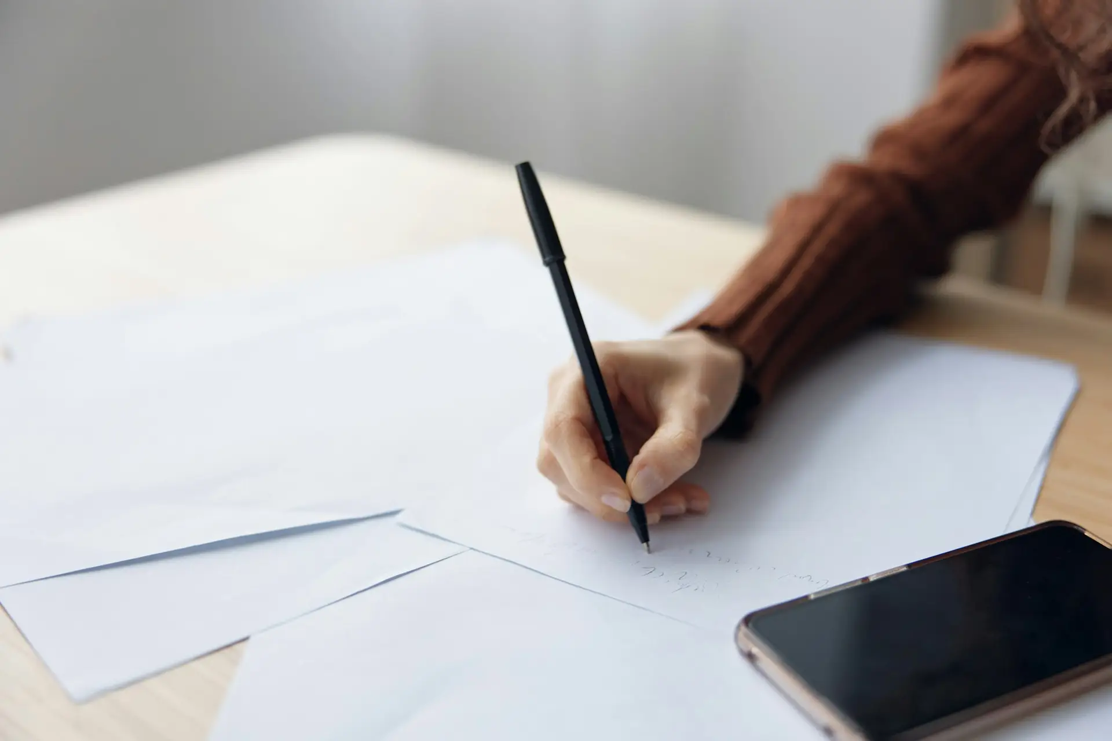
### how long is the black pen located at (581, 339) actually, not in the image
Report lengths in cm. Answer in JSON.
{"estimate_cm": 14.4}

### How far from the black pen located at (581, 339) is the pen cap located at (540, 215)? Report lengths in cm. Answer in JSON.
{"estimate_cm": 4.8}

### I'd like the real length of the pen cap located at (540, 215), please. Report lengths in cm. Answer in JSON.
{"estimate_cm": 3.7}

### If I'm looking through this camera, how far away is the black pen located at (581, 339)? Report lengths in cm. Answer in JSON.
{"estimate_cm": 53.7}

